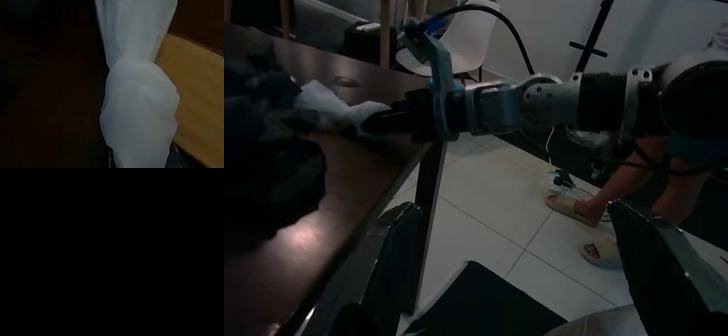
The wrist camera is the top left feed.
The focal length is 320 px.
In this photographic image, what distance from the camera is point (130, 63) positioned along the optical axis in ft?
0.329

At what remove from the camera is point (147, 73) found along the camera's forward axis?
9.4cm

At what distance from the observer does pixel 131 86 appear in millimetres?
89

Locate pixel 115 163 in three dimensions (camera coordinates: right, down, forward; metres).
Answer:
(0.001, 0.020, 0.081)

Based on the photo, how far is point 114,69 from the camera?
0.332 feet

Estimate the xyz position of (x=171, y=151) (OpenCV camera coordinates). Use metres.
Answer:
(0.016, 0.018, 0.085)

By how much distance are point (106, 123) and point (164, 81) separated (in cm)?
2.1

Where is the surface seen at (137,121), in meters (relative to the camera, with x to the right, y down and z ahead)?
(0.007, 0.010, 0.082)

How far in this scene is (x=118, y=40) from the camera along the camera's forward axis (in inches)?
4.47

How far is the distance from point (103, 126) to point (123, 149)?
1.0 centimetres

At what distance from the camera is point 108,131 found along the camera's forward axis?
3.33 inches

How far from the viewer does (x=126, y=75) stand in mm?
93

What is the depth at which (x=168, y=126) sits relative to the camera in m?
0.086

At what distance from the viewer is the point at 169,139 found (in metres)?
0.085
